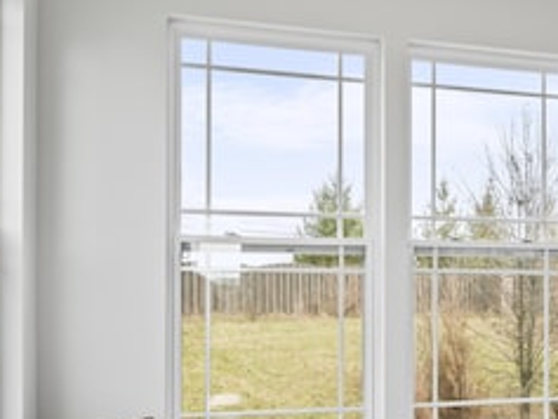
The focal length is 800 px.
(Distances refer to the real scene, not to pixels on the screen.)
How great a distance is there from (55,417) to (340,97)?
5.65ft

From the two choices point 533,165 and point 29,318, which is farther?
point 533,165

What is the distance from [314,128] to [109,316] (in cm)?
114

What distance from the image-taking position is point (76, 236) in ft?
10.8

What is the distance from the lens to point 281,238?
345 centimetres

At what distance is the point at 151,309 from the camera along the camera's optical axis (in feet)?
10.8

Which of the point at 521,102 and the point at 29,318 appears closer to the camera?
the point at 29,318

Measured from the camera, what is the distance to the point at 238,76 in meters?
3.54

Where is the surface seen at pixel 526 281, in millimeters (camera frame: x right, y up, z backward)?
(1142, -328, -3573)

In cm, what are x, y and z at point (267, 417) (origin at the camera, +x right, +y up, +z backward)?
(-4, -88, -339)

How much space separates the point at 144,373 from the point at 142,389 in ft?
0.21

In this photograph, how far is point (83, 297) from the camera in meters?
3.26

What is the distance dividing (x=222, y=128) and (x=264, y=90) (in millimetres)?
243

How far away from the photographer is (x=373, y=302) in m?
3.46

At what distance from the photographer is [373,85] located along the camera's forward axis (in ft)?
11.7

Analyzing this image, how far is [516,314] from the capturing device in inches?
140

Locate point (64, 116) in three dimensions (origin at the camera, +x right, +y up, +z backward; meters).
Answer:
(-0.78, 0.34, -3.34)

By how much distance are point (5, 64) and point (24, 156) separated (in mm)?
320

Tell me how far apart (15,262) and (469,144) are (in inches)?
75.5

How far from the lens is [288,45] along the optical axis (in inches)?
140
